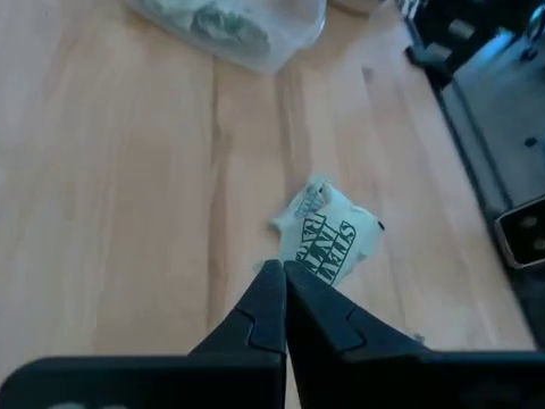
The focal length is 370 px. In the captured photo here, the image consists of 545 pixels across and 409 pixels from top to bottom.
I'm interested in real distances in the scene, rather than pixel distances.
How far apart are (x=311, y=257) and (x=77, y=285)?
97 millimetres

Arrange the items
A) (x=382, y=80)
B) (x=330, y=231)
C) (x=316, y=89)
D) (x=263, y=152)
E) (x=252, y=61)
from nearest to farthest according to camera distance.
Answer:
1. (x=330, y=231)
2. (x=263, y=152)
3. (x=252, y=61)
4. (x=316, y=89)
5. (x=382, y=80)

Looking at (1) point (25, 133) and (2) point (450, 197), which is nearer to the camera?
(1) point (25, 133)

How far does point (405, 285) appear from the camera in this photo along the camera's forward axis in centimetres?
22.5

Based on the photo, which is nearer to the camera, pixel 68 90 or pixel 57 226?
pixel 57 226

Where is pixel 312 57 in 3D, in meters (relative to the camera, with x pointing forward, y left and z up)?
(0.308, -0.033, 0.121)

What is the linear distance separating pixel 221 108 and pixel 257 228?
0.084 m

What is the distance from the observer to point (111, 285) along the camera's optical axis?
149 mm

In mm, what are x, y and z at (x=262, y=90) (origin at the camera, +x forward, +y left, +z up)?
(257, 7, 80)

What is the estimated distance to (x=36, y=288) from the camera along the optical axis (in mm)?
136

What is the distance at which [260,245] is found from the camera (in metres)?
0.192

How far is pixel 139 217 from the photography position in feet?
0.556

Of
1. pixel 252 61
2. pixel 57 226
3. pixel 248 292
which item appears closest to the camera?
pixel 248 292

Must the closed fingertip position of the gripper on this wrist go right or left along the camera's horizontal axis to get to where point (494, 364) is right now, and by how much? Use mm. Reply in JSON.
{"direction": "right", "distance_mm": 19}

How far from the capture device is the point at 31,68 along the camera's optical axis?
7.19 inches

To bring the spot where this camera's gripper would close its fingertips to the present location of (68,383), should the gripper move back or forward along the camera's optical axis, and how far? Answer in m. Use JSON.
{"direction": "back", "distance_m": 0.076}

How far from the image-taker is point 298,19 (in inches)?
11.01

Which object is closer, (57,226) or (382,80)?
(57,226)

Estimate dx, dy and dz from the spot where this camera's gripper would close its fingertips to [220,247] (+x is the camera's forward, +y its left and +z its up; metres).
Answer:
(0.072, 0.028, -0.001)

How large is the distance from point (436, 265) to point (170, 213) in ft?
0.573

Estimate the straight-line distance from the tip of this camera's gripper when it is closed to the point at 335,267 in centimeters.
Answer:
1.9

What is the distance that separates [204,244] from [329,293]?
0.106 meters

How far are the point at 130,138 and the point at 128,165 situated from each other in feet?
0.057

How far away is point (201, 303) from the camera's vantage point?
0.163 meters

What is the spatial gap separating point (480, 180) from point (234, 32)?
240mm

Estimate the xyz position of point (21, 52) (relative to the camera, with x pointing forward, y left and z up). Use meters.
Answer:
(0.184, 0.133, 0.081)

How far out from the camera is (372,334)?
64 millimetres
